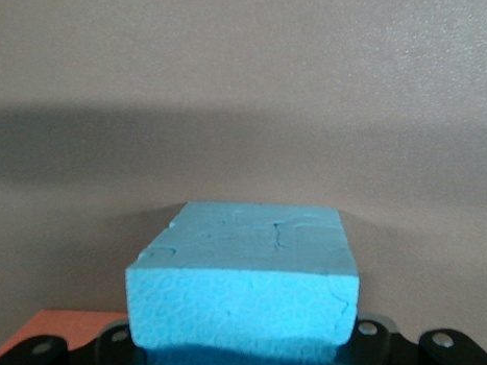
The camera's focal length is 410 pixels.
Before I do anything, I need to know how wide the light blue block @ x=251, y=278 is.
about 5.8 centimetres

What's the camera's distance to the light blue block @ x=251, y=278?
about 10.2 centimetres

